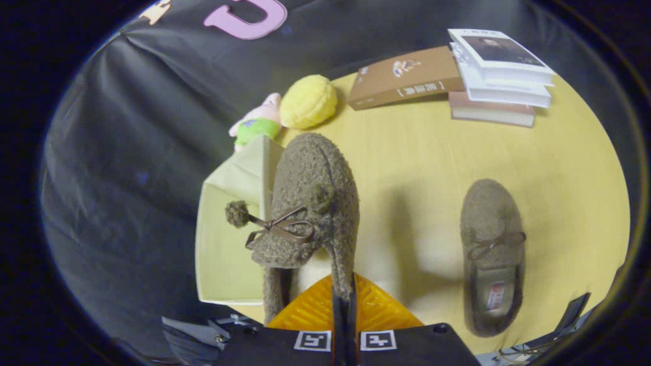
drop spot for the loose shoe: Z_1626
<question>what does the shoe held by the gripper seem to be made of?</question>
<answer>it looks like a fuzzy, woolly fabric.</answer>
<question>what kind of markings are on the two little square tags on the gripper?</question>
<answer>black and white blocky patterns</answer>
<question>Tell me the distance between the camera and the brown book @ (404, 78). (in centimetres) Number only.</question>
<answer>37.4</answer>
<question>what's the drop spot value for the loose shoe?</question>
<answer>Z_1626</answer>
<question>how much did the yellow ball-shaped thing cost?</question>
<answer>can't tell from a photo</answer>
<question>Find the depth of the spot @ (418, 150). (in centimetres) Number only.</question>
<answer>34.8</answer>
